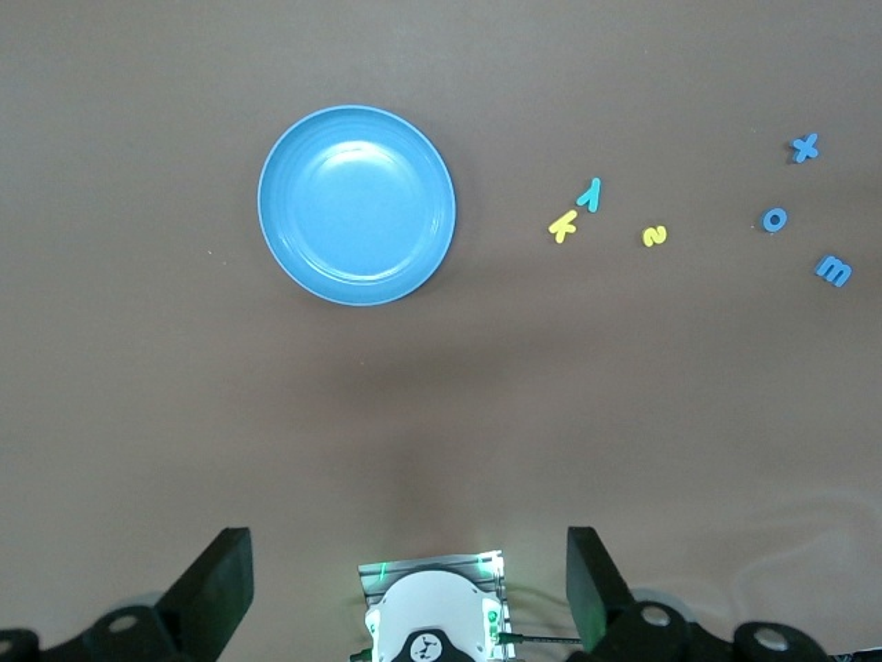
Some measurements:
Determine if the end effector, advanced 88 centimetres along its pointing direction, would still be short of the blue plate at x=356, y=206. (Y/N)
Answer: N
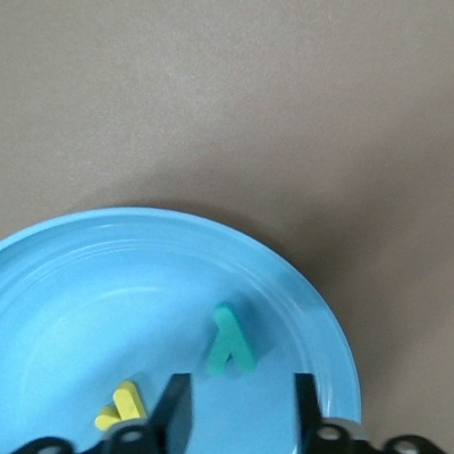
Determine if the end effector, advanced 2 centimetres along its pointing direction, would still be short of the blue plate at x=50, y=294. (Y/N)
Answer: Y
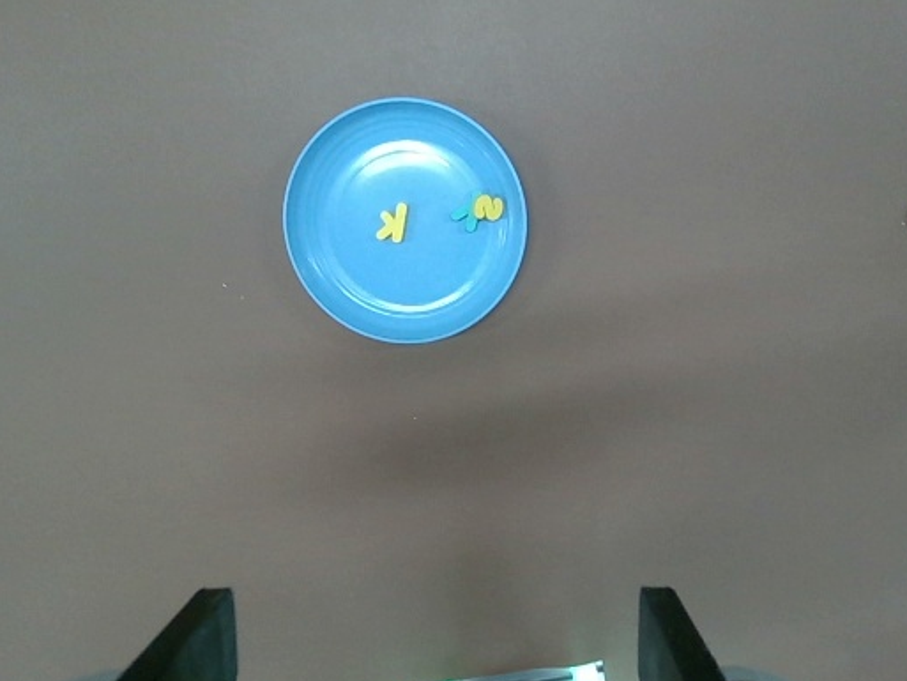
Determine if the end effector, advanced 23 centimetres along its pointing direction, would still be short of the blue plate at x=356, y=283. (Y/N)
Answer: Y
